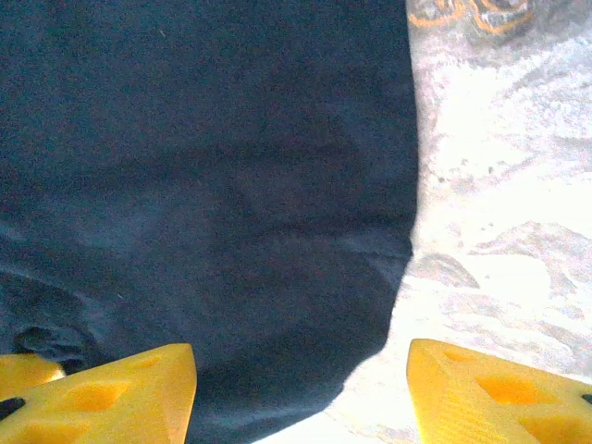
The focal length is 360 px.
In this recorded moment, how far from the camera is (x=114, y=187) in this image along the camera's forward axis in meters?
0.174

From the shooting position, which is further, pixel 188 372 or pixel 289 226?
pixel 289 226

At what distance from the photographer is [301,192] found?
153mm

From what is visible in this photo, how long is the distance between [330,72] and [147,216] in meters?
0.107

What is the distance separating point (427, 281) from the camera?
150 mm

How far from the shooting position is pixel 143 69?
0.516ft

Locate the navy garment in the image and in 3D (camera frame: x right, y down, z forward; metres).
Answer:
(203,184), at (-0.042, -0.017, 0.163)

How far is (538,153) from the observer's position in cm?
12.6

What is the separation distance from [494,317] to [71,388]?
147mm

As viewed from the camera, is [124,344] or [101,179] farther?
[124,344]

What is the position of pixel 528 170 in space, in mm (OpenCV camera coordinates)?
(83, -19, 128)

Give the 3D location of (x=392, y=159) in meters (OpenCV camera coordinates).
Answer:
(0.037, -0.024, 0.139)

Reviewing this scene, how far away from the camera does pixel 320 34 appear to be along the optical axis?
0.134 m

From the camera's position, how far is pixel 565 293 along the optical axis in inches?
5.37

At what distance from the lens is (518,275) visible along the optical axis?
13.9 centimetres

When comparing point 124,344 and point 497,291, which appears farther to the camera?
point 124,344

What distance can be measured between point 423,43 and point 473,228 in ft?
0.231

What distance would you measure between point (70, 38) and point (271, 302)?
151 mm
